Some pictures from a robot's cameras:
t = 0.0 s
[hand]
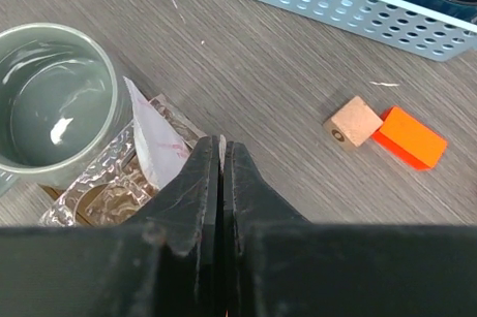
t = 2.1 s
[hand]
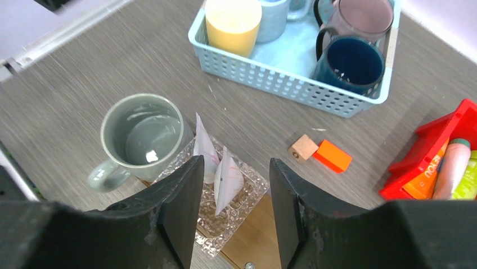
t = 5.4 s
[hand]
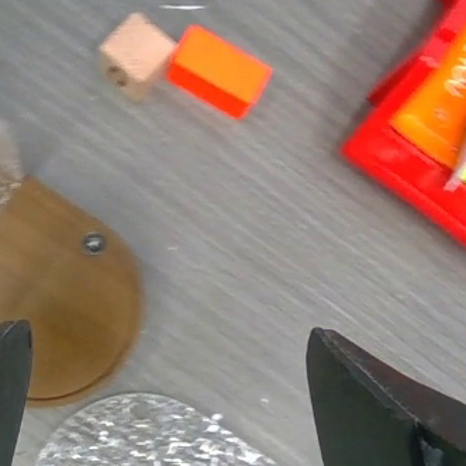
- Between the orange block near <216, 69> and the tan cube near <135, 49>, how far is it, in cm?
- I get 4.5 cm.
